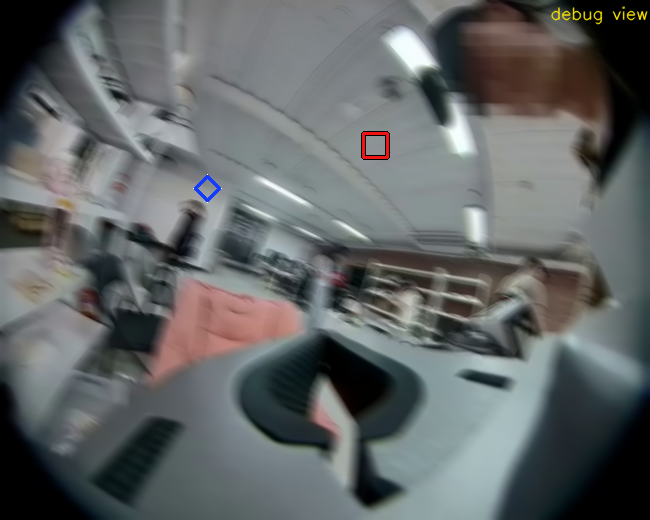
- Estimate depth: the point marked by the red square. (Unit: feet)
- About 5.7 feet.
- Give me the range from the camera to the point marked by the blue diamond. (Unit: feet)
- About 11.5 feet.
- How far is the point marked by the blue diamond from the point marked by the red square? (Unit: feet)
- About 14.2 feet.
